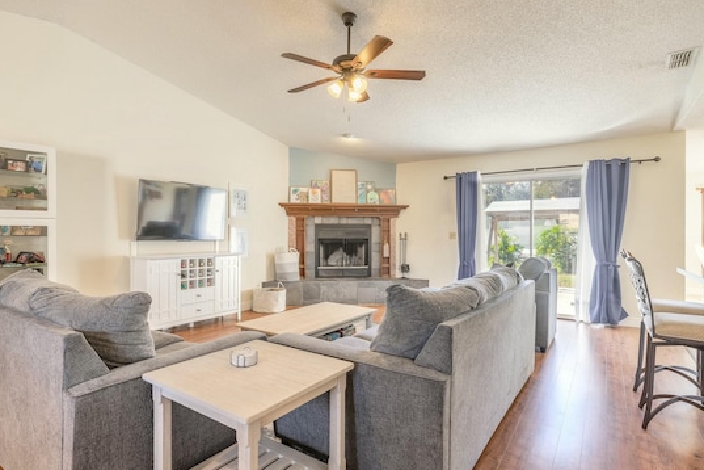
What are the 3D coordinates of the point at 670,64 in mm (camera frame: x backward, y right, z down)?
(-3042, 2473, -1327)

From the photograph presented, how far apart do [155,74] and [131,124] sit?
657mm

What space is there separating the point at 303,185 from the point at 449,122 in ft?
8.38

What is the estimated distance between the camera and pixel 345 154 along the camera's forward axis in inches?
243

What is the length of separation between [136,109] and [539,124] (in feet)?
15.0

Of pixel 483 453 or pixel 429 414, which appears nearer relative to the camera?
pixel 429 414

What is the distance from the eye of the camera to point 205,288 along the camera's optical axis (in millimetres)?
4366

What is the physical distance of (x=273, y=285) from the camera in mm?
5418

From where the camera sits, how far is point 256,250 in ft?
17.9

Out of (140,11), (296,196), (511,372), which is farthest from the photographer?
(296,196)

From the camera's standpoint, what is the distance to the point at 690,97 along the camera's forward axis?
11.3 feet

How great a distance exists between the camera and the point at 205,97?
14.8ft

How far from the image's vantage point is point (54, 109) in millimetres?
3365

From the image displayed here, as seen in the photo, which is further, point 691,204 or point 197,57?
point 691,204

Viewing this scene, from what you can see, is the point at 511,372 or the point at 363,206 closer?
the point at 511,372

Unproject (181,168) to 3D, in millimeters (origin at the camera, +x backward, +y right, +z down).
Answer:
(-4434, -2106, -816)

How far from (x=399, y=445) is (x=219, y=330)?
3.23m

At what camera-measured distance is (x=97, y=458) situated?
1.30 m

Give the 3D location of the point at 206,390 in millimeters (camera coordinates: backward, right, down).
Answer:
(-1283, -516, 547)

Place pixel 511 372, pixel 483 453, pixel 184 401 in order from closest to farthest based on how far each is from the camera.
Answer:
1. pixel 184 401
2. pixel 483 453
3. pixel 511 372

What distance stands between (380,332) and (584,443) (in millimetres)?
1390

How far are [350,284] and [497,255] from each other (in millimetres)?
2291

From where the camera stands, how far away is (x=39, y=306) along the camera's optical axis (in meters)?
1.52
